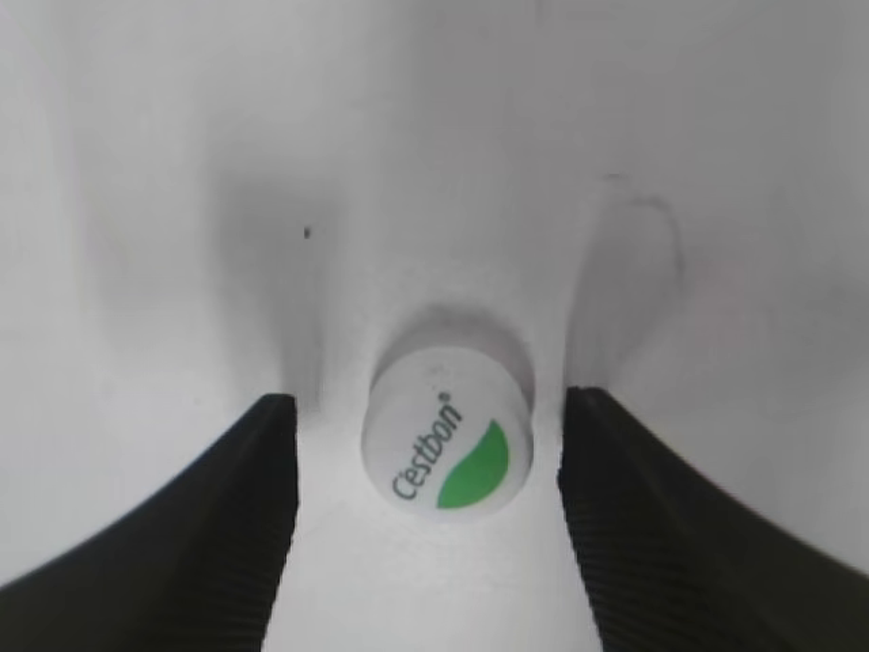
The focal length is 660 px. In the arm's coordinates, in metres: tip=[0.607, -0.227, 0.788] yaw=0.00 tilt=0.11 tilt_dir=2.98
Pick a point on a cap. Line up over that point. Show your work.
Cap: pixel (447, 443)
Spot straight below the gripper: (431, 441)
Error right in the image ≈ 0.003 m
Error up in the image ≈ 0.006 m
Image right, in the arm's axes = (cos(yaw), sin(yaw)) = (cos(0.00), sin(0.00)) = (1.000, 0.000)
Image up, in the arm's axes = (-sin(yaw), cos(yaw)) = (0.000, 1.000)
Move = error right * image right + error up * image up = 0.003 * (1.000, 0.000) + 0.006 * (0.000, 1.000) = (0.003, 0.006) m
Goal = tip + move = (0.607, -0.227) + (0.003, 0.006) = (0.610, -0.221) m
Distance to move = sqrt(0.003^2 + 0.006^2) = 0.007 m
Already lined up (within 0.02 m)? 0.007 < 0.02, so yes
